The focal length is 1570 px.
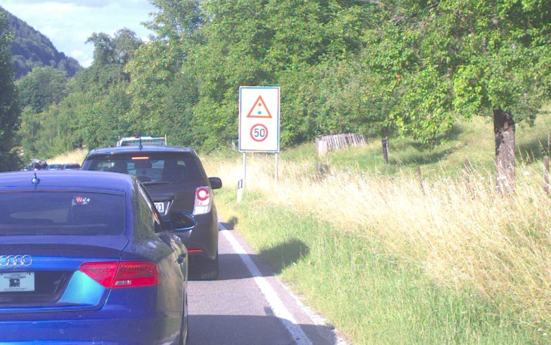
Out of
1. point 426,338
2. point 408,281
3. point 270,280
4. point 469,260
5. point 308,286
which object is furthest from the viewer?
point 270,280

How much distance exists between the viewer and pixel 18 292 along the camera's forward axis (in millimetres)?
8501

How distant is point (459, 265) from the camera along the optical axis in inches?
556

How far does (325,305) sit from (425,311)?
3032 mm

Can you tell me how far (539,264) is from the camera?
1330cm

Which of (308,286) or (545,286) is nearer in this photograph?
(545,286)

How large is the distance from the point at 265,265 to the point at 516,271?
7.65 meters

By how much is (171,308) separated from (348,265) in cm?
966

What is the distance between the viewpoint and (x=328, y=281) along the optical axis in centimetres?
1700

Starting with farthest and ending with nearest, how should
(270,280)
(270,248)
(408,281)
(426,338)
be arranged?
1. (270,248)
2. (270,280)
3. (408,281)
4. (426,338)

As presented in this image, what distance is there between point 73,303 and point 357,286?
760 centimetres

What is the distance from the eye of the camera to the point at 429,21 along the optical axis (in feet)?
90.1

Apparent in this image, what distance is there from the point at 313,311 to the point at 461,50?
12.3m

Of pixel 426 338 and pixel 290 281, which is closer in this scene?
pixel 426 338

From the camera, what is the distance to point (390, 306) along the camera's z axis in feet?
44.0

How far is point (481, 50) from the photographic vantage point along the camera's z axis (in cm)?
2687

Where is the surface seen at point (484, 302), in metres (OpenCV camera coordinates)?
(1.56, 0.97, 11.83)

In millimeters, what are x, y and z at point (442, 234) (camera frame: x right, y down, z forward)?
(1713, 635, 16245)

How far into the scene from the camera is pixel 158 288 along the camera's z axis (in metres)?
8.68

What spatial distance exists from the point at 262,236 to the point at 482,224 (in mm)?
12879

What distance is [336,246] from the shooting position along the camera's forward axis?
21013 mm

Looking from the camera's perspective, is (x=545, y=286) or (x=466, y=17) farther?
(x=466, y=17)

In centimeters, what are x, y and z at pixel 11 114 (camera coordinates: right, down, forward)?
(-968, -211, 5724)
